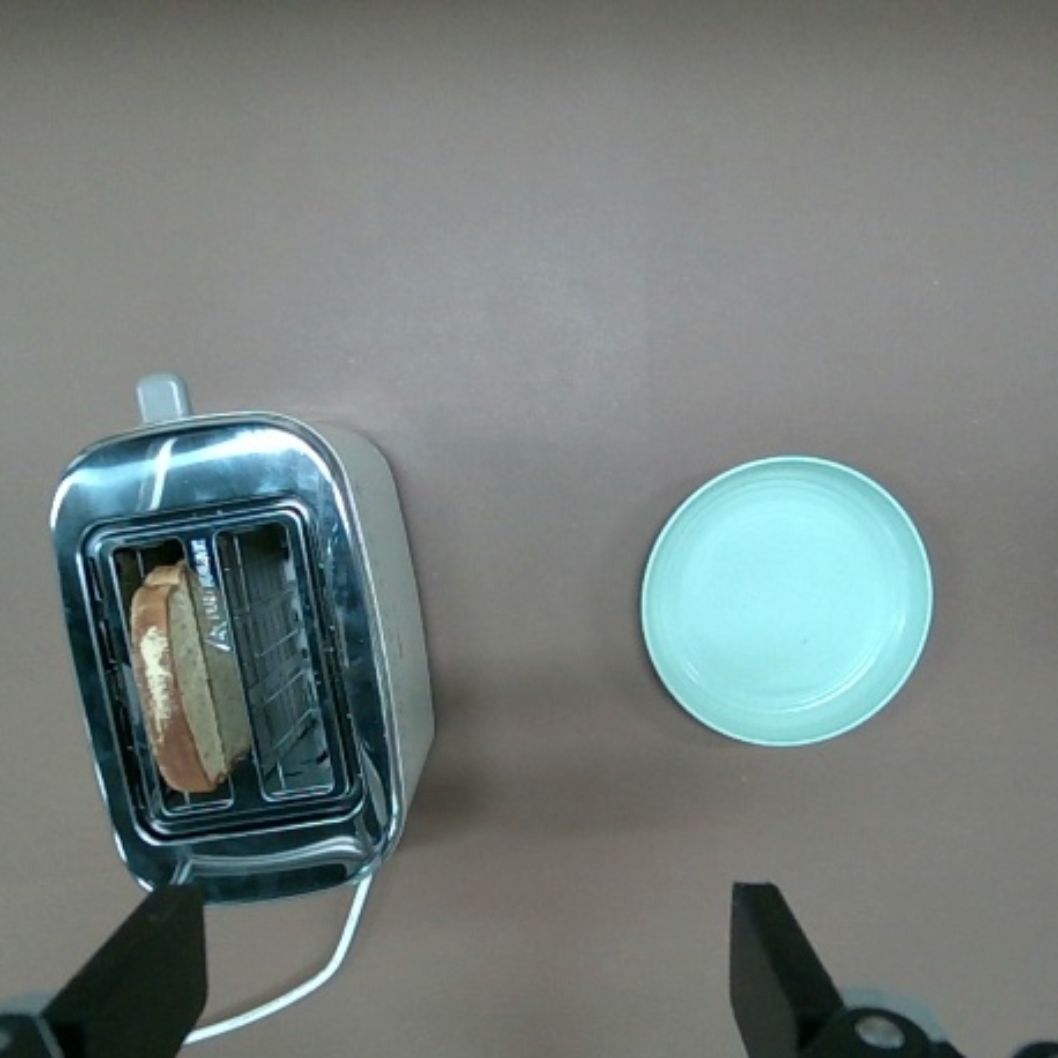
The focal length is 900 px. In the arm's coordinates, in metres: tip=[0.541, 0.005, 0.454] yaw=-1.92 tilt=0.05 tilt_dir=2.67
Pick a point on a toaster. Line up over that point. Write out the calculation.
Toaster: at (276, 507)
Going straight down, the gripper lands at: (516, 565)
Offset right in the picture ≈ -0.112 m
Offset up in the picture ≈ 0.056 m
Picture right, in the arm's axes = (cos(yaw), sin(yaw)) = (cos(-1.92), sin(-1.92)) = (-0.342, -0.940)
Picture up, in the arm's axes = (-sin(yaw), cos(yaw)) = (0.940, -0.342)
Move = offset right × picture right + offset up × picture up = -0.112 × (-0.342, -0.940) + 0.056 × (0.940, -0.342) = (0.091, 0.086) m
New position = tip + move = (0.541, 0.005) + (0.091, 0.086) = (0.632, 0.091) m
Distance to move = √(0.091² + 0.086²) = 0.125 m
Already lined up (within 0.02 m)? 0.125 ≥ 0.02, so no
